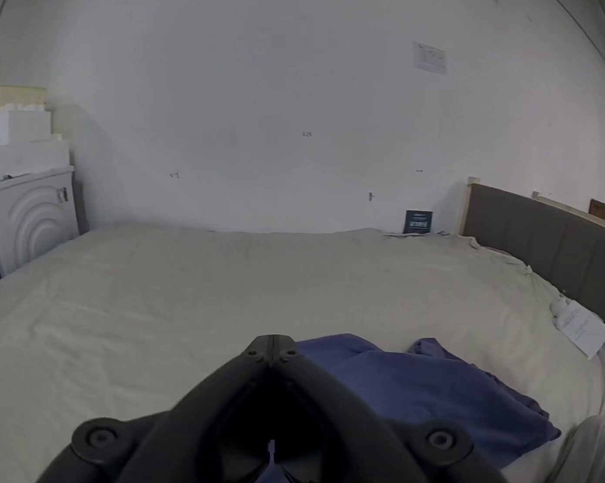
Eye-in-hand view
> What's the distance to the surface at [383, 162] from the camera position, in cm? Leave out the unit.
117
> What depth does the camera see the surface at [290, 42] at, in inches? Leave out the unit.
36
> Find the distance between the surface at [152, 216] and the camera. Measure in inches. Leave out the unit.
45
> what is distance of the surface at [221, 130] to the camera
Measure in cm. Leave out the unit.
104
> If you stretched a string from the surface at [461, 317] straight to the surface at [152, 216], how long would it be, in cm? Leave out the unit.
138
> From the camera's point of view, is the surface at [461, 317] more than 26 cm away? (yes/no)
Yes
